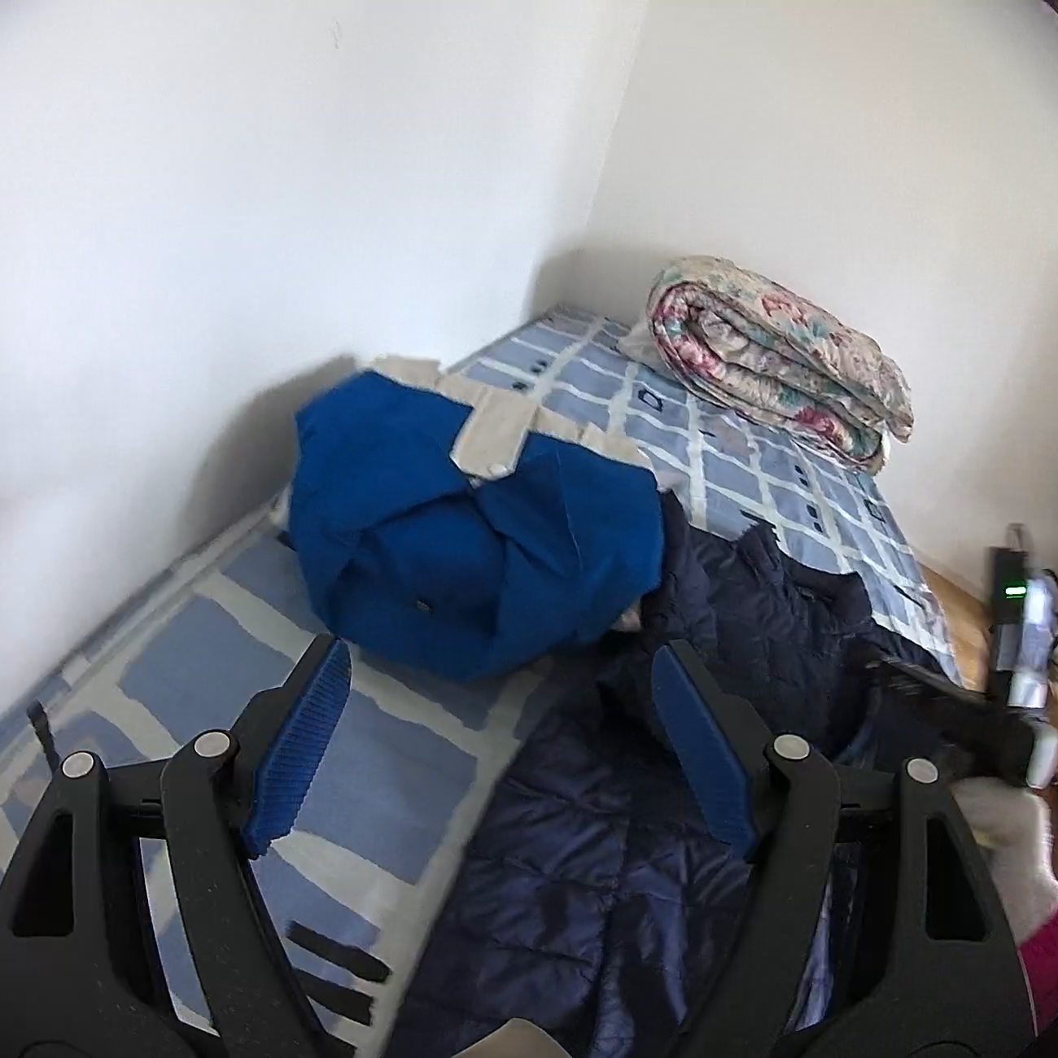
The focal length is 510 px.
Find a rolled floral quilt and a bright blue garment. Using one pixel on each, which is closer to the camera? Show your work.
Rolled floral quilt: at (772, 366), depth ≈ 98.5 cm
Bright blue garment: at (470, 554), depth ≈ 36.6 cm
Comparison: 36.6 < 98.5
Closer to the camera: bright blue garment
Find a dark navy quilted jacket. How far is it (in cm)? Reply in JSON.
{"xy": [609, 847], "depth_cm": 28.3}
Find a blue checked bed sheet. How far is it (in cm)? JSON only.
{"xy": [365, 781], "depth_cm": 30.1}
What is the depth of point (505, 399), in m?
0.514
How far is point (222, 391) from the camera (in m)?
0.397
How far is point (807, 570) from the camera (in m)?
0.591
